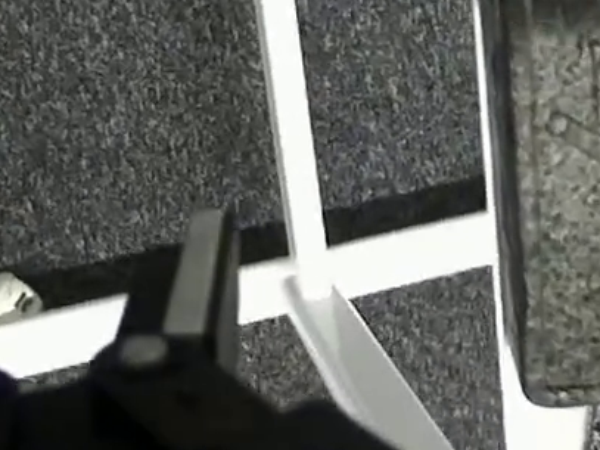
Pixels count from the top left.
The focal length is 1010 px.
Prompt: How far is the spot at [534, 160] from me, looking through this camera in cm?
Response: 23.8 cm.

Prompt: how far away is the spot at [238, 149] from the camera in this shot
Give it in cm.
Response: 107.5 cm.

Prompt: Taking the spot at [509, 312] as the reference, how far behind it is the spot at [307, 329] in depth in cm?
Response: 67.3 cm.

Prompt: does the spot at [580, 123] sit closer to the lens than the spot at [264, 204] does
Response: Yes.

